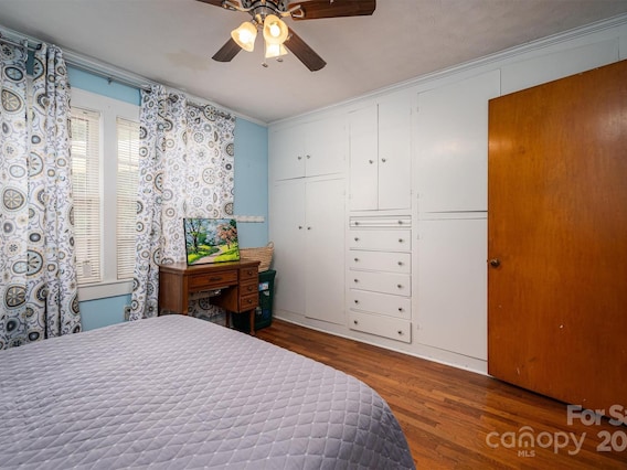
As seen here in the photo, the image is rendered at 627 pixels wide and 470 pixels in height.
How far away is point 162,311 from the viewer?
2.90 metres

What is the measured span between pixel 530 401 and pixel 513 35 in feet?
8.48

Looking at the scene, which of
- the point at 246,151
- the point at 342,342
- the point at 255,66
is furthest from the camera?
the point at 246,151

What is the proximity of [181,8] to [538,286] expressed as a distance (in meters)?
2.99

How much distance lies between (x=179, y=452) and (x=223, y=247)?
8.47 ft

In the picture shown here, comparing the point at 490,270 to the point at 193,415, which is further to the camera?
the point at 490,270

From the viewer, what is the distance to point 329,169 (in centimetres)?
333

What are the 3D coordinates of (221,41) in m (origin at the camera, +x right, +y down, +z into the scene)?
(-0.67, -1.43, 2.19)

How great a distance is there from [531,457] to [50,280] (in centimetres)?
329

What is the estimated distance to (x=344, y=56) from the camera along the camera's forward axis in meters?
2.33

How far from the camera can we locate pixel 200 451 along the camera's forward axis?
75 cm

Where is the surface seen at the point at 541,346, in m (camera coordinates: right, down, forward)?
(1.60, 0.78, 1.97)

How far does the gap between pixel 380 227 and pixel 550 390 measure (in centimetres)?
180

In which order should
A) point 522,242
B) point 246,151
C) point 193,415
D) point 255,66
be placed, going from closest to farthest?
point 193,415
point 522,242
point 255,66
point 246,151

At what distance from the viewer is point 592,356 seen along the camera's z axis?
5.81 feet

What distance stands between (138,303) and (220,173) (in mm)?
1572

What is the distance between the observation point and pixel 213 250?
10.3 feet

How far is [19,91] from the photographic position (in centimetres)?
216

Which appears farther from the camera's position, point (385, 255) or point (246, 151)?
point (246, 151)

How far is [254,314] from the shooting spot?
3.35 m

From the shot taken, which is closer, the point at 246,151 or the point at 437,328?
the point at 437,328

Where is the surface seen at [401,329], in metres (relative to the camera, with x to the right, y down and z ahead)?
(0.86, 0.92, 2.80)

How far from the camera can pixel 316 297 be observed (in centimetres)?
348
